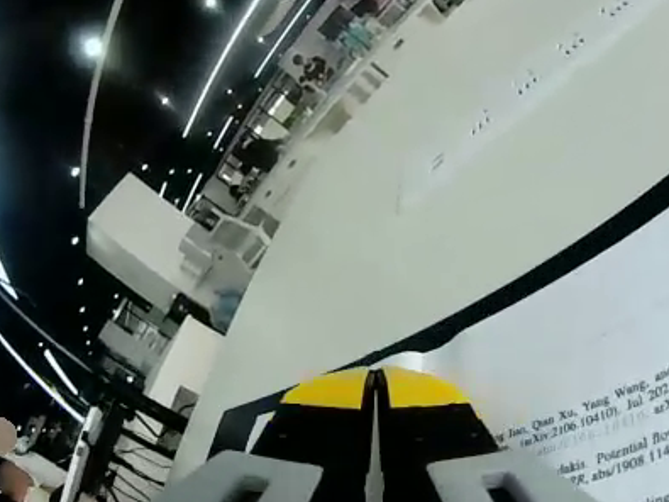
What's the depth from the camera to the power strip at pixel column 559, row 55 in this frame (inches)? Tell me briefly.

6.5 in or so.

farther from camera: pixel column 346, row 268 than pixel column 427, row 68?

No

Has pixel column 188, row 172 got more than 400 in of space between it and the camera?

No

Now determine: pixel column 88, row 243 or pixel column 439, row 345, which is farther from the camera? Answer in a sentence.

It would be pixel column 88, row 243.

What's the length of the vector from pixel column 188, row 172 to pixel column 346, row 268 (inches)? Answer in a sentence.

I get 206.4 in.

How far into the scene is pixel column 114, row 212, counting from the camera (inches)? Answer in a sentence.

It's 157.2 in away.

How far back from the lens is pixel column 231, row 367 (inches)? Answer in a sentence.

The depth is 16.4 in.

